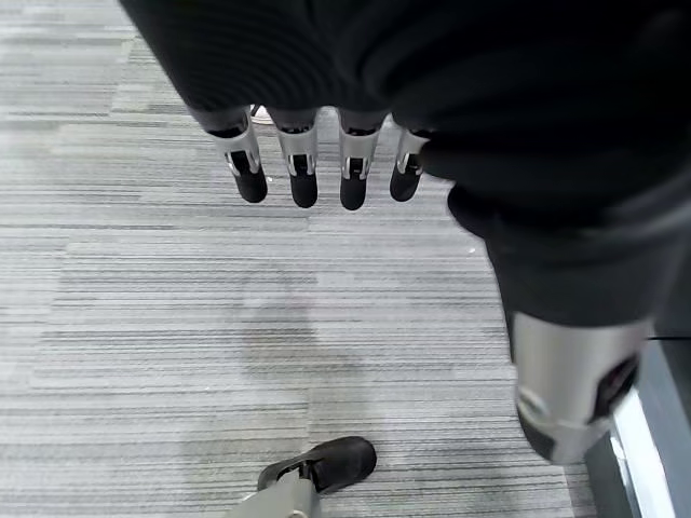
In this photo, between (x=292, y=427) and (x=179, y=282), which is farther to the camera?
(x=179, y=282)

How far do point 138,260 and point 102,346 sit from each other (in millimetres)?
163

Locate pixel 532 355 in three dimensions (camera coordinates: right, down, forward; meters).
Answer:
(0.038, 0.017, 0.072)

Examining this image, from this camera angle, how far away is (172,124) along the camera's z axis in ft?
2.528

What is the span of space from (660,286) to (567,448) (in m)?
0.057

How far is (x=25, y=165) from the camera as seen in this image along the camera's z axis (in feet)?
2.272

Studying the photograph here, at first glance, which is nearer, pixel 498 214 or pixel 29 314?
pixel 498 214

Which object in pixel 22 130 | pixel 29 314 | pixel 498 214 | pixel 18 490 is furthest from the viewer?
pixel 22 130

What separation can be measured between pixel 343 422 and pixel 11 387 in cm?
53.2

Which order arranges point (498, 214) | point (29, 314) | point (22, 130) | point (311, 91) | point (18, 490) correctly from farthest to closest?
point (22, 130) > point (29, 314) > point (18, 490) > point (311, 91) > point (498, 214)

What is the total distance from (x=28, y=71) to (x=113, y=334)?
73.9 centimetres

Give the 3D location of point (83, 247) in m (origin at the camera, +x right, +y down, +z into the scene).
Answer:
(-0.502, -0.057, 0.633)

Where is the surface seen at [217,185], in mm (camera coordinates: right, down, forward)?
(-285, -197, 715)

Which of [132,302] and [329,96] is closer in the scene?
[329,96]

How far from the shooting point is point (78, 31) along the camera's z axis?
0.876 meters

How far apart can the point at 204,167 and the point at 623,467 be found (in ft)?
2.927

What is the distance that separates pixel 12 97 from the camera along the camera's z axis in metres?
0.763

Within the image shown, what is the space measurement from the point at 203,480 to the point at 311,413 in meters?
0.182

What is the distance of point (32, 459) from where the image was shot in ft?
1.629

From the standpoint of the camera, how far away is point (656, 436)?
1.468 ft

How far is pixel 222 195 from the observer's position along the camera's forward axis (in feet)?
2.314

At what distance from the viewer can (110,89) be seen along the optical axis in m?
0.799

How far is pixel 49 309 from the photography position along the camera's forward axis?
0.583 m
